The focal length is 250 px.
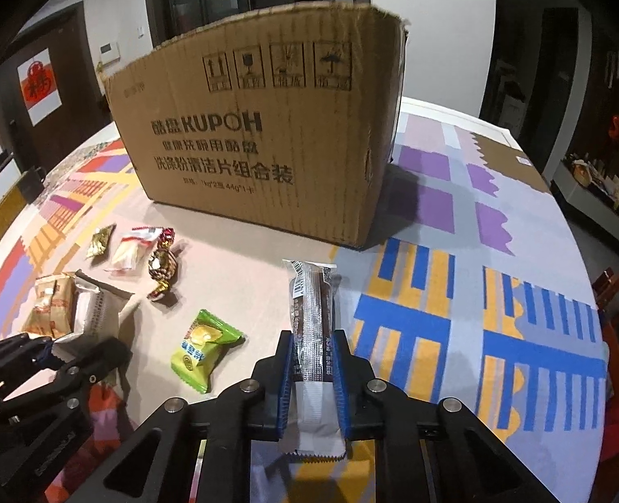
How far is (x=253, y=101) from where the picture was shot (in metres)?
0.114

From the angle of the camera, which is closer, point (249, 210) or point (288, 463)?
point (288, 463)

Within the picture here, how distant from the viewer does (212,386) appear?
11.8 cm

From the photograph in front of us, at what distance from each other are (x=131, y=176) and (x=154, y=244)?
0.660 ft

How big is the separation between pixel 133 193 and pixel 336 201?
0.890 feet

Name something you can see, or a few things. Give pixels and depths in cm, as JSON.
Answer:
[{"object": "brown bar", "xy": [309, 311], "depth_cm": 11.6}]

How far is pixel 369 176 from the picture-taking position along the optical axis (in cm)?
12.6

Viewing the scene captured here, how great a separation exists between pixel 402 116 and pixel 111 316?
0.476 m

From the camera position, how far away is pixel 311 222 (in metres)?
0.170

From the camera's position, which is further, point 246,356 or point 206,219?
point 206,219

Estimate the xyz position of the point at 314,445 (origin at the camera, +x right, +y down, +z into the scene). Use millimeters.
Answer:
(2, 75, 78)

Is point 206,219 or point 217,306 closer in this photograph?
point 217,306

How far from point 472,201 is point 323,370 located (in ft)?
0.723

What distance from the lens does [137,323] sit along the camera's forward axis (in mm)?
144

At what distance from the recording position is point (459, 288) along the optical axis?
0.150 m

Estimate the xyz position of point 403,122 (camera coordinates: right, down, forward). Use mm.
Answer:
(153, -215, 357)

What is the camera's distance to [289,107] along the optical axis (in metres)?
0.111

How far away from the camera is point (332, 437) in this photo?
3.13 inches
